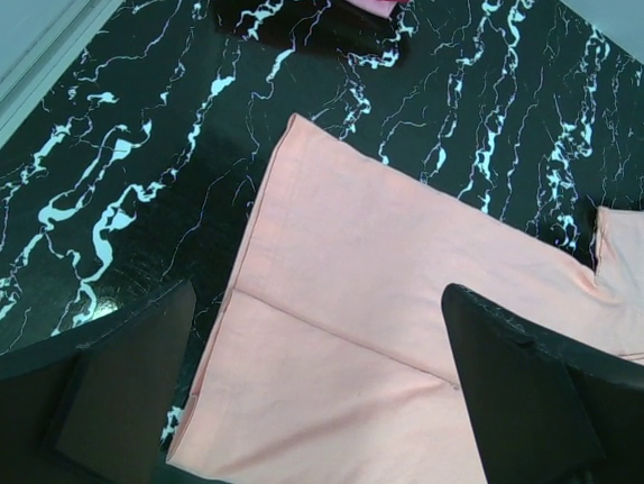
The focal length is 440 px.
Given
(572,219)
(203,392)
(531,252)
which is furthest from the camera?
(572,219)

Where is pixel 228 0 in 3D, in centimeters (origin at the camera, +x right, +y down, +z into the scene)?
(-9.3, -24.1, 43.2)

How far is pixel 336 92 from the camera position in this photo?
0.449m

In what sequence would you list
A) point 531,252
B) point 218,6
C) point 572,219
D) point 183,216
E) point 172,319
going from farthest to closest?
1. point 572,219
2. point 531,252
3. point 218,6
4. point 183,216
5. point 172,319

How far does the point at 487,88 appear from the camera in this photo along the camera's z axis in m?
0.521

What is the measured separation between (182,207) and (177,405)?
16.1cm

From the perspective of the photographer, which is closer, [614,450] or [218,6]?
[614,450]

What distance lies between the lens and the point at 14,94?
348mm

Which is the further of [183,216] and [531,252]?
[531,252]

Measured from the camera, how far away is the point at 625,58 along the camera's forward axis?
625 millimetres

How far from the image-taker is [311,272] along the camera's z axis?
39.9 cm

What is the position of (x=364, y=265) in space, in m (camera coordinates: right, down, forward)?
(0.040, 0.022, 0.417)

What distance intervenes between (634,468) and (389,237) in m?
0.374

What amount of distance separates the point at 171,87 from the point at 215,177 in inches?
3.68

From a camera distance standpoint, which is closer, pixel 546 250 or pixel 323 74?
pixel 323 74

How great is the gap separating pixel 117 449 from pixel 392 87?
1.481ft

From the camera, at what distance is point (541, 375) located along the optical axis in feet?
0.274

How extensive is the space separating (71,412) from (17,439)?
0.53 inches

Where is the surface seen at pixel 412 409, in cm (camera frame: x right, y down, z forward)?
(8.3, 15.4, 40.2)

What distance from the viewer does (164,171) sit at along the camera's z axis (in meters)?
0.375

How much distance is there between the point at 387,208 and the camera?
0.439 m

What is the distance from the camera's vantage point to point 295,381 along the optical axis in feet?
1.225

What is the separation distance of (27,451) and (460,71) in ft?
1.788
